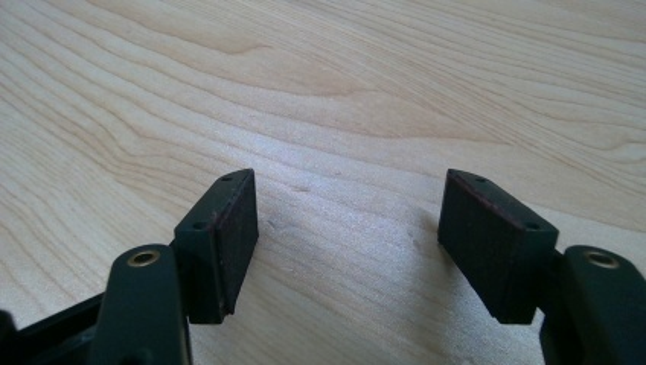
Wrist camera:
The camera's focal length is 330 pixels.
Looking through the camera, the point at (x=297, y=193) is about 0.118 m away.
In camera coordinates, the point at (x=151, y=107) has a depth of 0.136 m.
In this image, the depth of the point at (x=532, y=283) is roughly 0.069 m.
